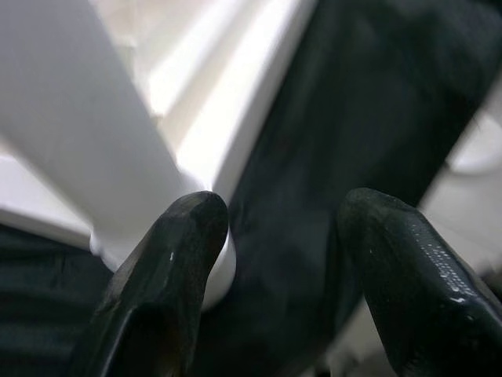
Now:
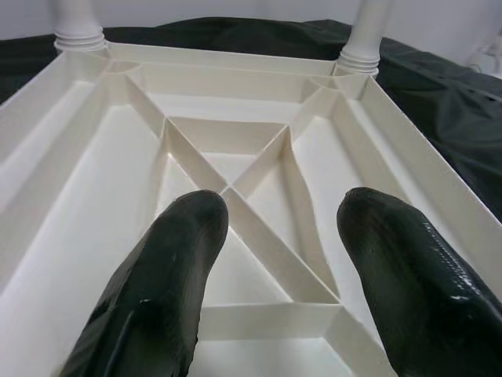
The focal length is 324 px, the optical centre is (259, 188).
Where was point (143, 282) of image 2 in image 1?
on the gripper
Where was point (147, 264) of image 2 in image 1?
on the gripper
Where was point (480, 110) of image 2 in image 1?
out of view
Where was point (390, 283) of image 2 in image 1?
on the gripper
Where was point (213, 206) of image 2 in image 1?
on the gripper
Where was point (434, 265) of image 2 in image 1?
on the gripper
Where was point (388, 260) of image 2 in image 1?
on the gripper
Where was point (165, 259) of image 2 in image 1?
on the gripper
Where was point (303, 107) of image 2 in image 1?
out of view
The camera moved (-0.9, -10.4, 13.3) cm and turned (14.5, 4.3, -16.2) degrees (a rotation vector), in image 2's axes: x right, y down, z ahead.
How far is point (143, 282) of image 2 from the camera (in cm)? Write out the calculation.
Match in image 1: it moves with the camera, so can't triangulate
Estimated depth ≈ 5.9 cm
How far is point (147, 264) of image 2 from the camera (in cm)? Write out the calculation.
Match in image 1: it moves with the camera, so can't triangulate
Estimated depth ≈ 6.2 cm
